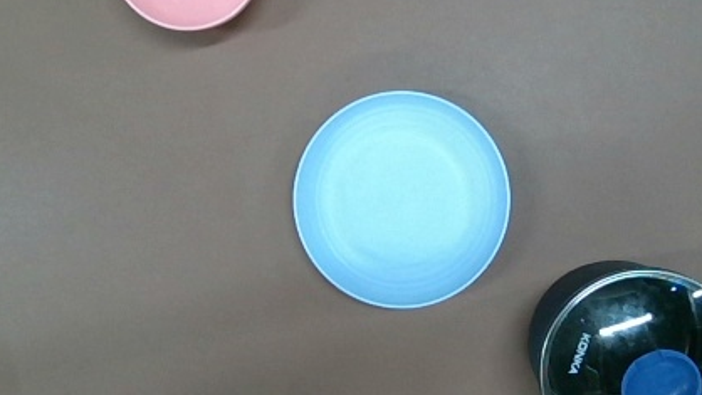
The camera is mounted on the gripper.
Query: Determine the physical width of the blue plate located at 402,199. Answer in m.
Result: 0.200 m
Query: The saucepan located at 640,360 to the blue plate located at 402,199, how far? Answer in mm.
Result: 254 mm
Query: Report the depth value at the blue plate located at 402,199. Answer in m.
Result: 0.618 m
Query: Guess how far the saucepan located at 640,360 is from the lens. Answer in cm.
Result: 51.8 cm
